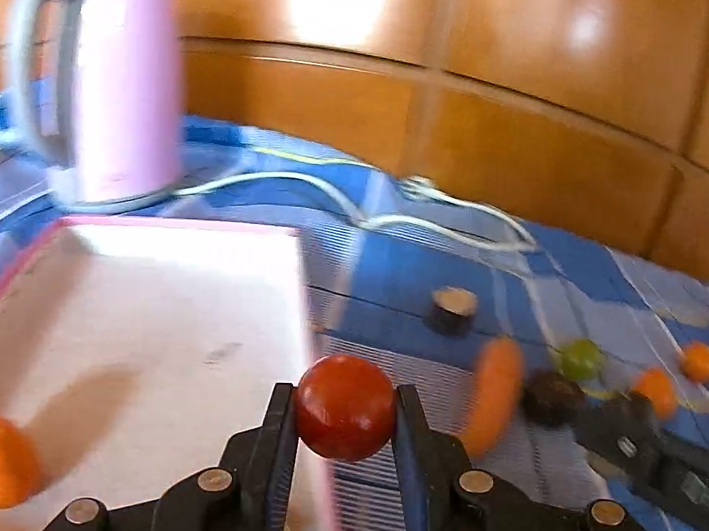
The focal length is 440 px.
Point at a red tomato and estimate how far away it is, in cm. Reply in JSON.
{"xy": [344, 400], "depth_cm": 11.1}
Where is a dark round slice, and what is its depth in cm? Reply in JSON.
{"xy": [551, 396], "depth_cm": 23.9}
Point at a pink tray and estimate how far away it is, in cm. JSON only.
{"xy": [132, 342], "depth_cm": 23.4}
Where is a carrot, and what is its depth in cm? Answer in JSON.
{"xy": [498, 374], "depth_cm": 24.3}
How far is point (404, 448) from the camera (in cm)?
9.8
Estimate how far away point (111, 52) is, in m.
0.301
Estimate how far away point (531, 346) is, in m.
0.317
